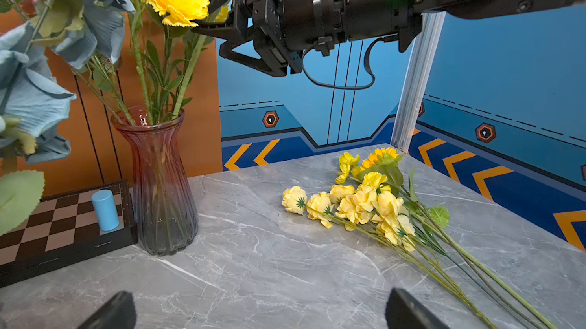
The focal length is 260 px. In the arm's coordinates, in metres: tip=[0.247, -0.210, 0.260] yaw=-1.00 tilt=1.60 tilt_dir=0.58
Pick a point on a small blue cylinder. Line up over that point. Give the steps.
Small blue cylinder: at (103, 202)
Where the gripper would land: below the picture
Offset right in the picture ≈ -0.239 m
Offset up in the picture ≈ 0.277 m
Picture right, in the arm's axes = (cos(yaw), sin(yaw)) = (cos(-1.00), sin(-1.00)) = (0.540, -0.841)
Picture up, in the arm's axes = (-sin(yaw), cos(yaw)) = (0.841, 0.540)
Move = offset right × picture right + offset up × picture up = -0.239 × (0.540, -0.841) + 0.277 × (0.841, 0.540) = (0.104, 0.351) m
Target = tip + move = (0.247, -0.210) + (0.104, 0.351) = (0.351, 0.141) m
Distance to move = √(0.104² + 0.351²) = 0.366 m
Lined up already (within 0.02 m)? 0.366 ≥ 0.02, so no
